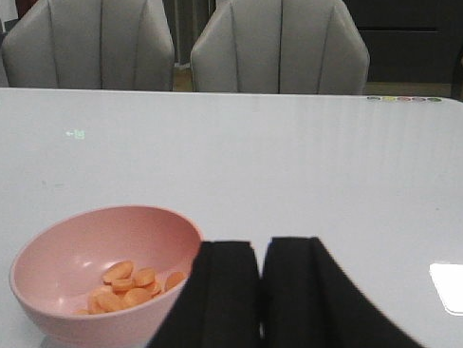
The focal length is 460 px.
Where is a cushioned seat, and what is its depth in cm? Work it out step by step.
Position in the image: (93, 34)
Opposite edges: (9, 33), (170, 36)
Span in pixels = √((170 − 9)² + (36 − 33)²) = 161 px
Actual span ≈ 41.4 cm
Depth = focal length × actual span / span in pixels = 460 × 41.4 / 161 = 118.3 cm
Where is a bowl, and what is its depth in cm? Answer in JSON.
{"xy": [57, 269], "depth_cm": 37.3}
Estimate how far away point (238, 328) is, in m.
0.08
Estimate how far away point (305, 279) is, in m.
0.10
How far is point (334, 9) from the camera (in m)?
1.22
